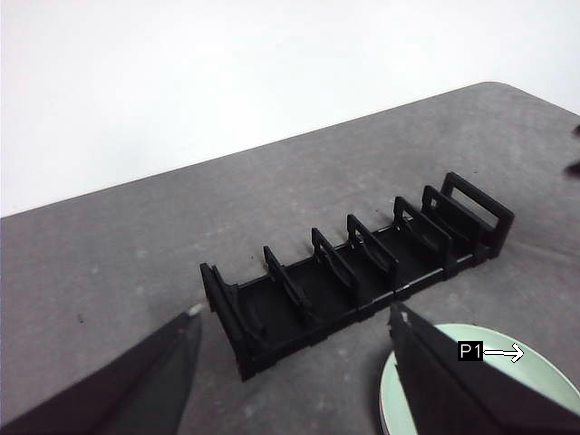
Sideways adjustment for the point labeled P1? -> Right by 24.8 cm
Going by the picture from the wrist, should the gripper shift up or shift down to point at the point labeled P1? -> Down
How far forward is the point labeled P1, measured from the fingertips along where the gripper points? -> 27.2 cm
